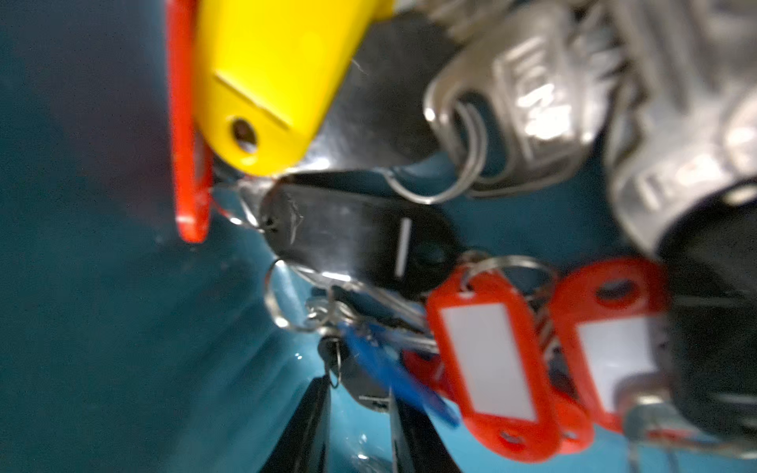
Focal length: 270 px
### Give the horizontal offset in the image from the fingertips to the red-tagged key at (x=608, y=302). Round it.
5 cm right

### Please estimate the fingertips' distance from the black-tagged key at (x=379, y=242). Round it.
6 cm

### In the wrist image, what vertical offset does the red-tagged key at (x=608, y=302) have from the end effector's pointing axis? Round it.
5 cm up

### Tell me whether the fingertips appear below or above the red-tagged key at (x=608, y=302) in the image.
below

